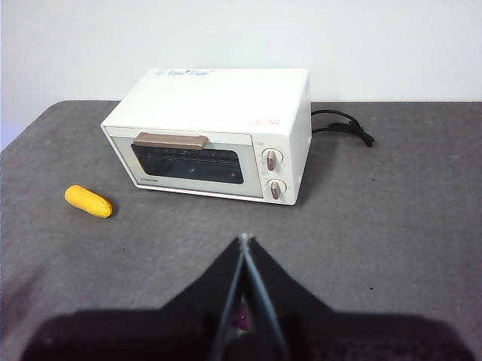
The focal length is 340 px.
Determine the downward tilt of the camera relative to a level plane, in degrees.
approximately 45 deg
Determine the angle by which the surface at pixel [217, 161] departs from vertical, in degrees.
approximately 2 deg
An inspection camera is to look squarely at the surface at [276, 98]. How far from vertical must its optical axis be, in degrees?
approximately 1 deg
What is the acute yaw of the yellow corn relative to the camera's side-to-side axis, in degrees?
approximately 27 deg
